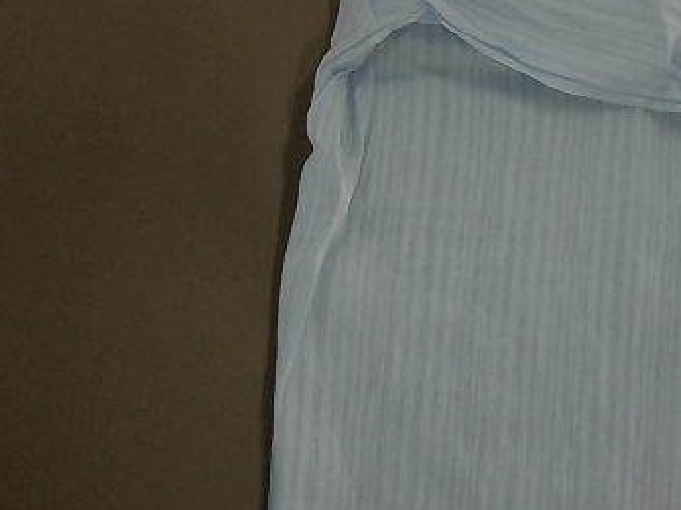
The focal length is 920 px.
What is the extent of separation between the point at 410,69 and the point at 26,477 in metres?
0.176

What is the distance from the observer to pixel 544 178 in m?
0.312

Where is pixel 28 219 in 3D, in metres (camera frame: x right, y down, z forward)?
(-0.096, -0.011, 0.298)

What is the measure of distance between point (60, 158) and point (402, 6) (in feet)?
0.394

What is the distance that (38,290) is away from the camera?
29.7cm

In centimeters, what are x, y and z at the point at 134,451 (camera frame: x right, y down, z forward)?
(-6.3, 6.1, 29.7)

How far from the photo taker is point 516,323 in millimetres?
308

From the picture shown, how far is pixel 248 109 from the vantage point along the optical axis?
306 millimetres

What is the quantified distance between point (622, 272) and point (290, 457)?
0.128 meters

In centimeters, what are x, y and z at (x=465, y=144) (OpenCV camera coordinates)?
(4.3, -3.8, 31.0)

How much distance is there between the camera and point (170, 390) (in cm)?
29.9

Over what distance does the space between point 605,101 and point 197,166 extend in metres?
0.142

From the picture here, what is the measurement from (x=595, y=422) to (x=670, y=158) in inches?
3.82

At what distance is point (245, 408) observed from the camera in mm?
301

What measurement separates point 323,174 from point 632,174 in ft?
0.359

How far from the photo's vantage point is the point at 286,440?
295 mm

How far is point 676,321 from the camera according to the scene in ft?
1.025

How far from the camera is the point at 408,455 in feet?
0.995
